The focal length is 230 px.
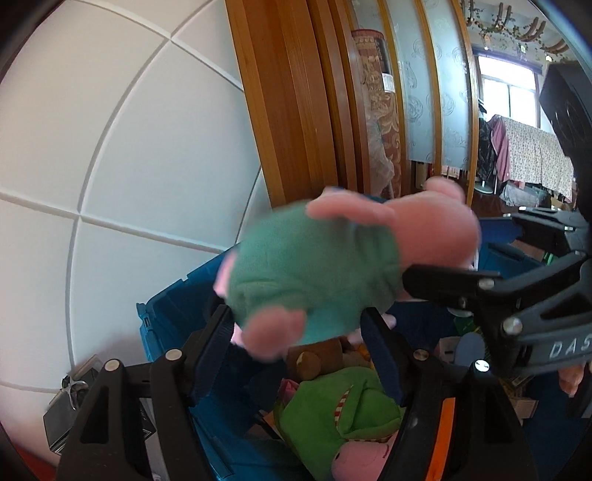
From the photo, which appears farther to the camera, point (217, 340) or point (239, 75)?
point (239, 75)

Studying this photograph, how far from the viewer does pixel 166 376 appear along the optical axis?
5.8cm

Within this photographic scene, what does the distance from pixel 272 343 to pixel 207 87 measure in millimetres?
542

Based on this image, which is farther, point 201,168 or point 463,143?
point 463,143

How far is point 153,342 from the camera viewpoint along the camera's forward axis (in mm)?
200

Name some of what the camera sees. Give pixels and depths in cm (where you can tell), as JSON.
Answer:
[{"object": "plush pig", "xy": [315, 274], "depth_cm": 9.8}, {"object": "blue storage bin", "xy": [174, 307], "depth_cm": 29.8}, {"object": "green plush", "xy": [344, 407]}]

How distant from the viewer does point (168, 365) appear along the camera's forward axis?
0.206ft

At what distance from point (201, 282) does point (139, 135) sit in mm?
324

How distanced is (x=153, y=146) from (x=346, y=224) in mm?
455

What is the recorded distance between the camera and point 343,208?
0.098 m

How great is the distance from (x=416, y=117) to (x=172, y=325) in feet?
4.547

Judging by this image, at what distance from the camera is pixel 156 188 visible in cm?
40.0

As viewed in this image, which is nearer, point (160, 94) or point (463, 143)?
point (160, 94)

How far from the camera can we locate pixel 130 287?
0.392 meters

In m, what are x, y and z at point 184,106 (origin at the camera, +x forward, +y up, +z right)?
(0.378, 0.310, -0.243)

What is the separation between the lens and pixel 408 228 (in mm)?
104

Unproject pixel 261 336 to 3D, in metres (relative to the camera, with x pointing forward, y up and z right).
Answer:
(0.092, -0.037, -0.015)

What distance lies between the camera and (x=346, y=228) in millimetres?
102
